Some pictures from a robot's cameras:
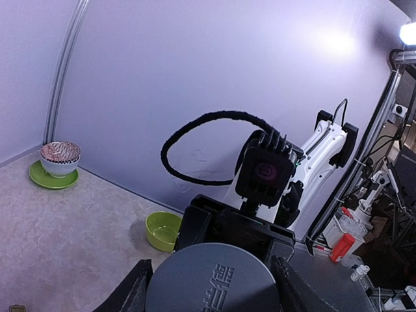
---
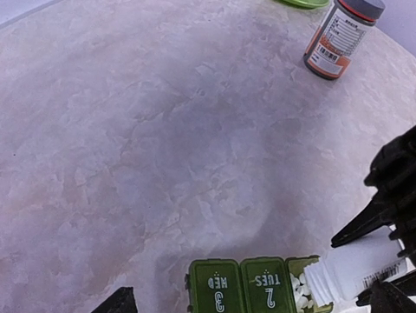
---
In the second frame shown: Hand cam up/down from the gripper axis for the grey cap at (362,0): up
